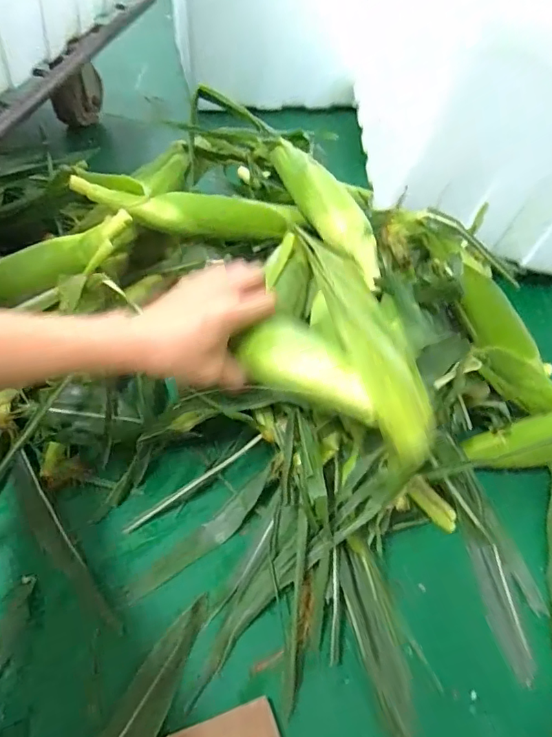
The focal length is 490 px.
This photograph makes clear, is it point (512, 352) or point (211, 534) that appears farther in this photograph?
point (512, 352)

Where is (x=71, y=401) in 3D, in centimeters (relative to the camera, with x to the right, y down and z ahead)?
(-22.3, 3.6, 54.0)

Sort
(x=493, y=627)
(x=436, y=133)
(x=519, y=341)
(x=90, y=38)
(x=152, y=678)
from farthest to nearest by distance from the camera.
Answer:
(x=90, y=38), (x=436, y=133), (x=519, y=341), (x=493, y=627), (x=152, y=678)

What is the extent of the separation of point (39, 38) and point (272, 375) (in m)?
0.879

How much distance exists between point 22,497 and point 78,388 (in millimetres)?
125

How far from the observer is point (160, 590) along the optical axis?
47.5cm

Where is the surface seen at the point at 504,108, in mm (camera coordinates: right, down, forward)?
(306, -349, 665)

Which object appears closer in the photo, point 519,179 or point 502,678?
point 502,678

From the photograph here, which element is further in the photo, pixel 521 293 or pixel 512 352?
pixel 521 293

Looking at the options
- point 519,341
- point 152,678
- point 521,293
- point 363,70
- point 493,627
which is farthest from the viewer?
point 363,70

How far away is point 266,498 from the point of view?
1.734ft

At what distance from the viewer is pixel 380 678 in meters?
0.444

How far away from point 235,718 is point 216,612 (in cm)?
8.5

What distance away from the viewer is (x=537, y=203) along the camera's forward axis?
71.9 cm

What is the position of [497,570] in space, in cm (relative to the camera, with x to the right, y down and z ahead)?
(22.7, 20.7, 50.6)

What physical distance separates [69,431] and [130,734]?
10.63 inches

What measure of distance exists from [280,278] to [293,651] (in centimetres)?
40.4

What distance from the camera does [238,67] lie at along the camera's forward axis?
1.362 meters

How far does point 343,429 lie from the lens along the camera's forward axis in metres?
0.524

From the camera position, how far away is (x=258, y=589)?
0.466m

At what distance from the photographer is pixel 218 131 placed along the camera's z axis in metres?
0.697

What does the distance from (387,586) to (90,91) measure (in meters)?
0.983

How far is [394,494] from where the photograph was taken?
0.460 meters
